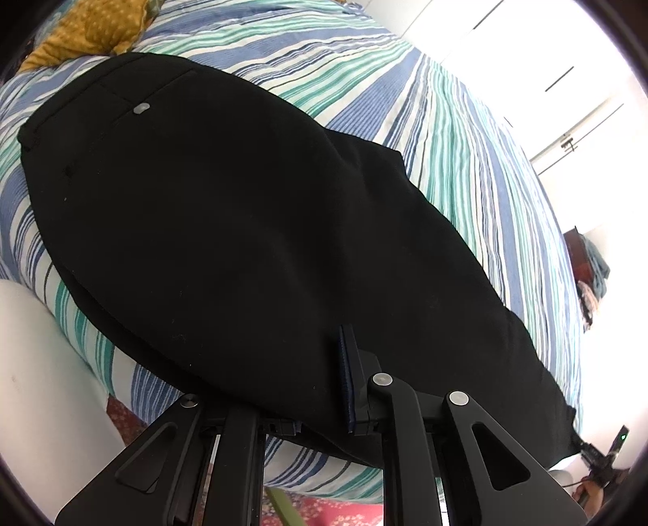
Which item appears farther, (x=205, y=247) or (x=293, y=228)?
(x=293, y=228)

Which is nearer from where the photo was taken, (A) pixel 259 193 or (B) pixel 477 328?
(A) pixel 259 193

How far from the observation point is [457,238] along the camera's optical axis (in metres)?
0.207

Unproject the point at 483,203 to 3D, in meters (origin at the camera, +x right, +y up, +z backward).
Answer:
(0.268, 0.106, -0.340)

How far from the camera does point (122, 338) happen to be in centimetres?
8.0

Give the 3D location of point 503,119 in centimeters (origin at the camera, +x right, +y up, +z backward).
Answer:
(160.5, 130.3, -147.0)

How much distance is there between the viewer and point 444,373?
0.481ft

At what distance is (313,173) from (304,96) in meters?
0.164

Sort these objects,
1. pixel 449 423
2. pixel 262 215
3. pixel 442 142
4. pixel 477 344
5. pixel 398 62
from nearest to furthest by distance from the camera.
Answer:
pixel 449 423
pixel 262 215
pixel 477 344
pixel 442 142
pixel 398 62

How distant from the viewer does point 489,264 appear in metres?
0.271

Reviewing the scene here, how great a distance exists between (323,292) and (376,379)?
2.39 inches

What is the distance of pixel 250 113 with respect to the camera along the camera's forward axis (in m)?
0.138

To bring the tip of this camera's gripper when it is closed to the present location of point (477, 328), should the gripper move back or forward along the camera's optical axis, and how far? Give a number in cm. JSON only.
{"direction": "forward", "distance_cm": 4.6}

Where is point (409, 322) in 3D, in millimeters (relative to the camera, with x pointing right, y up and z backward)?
(56, -35, -149)

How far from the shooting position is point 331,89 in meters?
0.271

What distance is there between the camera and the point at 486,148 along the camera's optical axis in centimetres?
48.9

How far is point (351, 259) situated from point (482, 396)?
162mm

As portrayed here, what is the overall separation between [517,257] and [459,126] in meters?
0.341

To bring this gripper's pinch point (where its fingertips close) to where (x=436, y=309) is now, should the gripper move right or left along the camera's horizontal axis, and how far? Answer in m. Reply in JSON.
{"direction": "right", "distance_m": 0.083}

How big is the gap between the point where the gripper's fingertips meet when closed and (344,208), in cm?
7.6

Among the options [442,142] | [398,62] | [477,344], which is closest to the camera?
[477,344]

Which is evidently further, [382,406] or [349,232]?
[349,232]

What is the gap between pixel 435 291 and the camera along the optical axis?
0.565ft

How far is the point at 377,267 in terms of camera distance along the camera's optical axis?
0.154 meters

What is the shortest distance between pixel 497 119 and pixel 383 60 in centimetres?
107.3

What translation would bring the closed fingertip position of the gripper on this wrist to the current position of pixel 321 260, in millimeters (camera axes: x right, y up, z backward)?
(0, 38, -4)

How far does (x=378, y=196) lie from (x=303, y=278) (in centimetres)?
10.4
